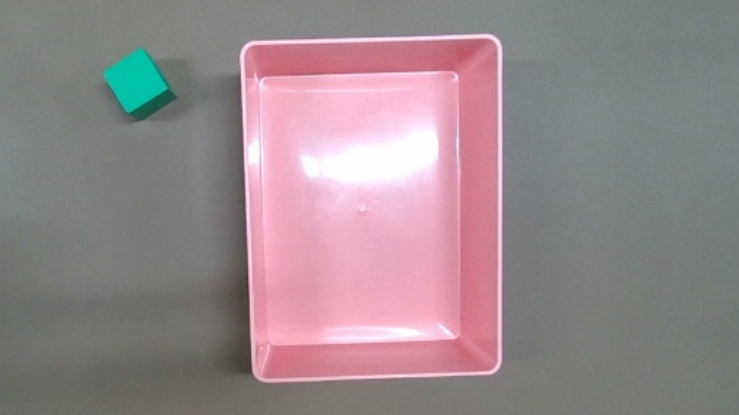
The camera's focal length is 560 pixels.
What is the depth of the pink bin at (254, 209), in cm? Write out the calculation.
Real span ~ 33.1 cm
Opposite edges: (370, 39), (381, 377)
Span in pixels = sqrt((381 - 370)**2 + (377 - 39)**2) = 338 px
Distance = focal length * real span / span in pixels = 560 * 33.1 / 338 = 54.8 cm
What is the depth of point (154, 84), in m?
0.57
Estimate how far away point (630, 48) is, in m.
0.60
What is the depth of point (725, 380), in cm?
64.0
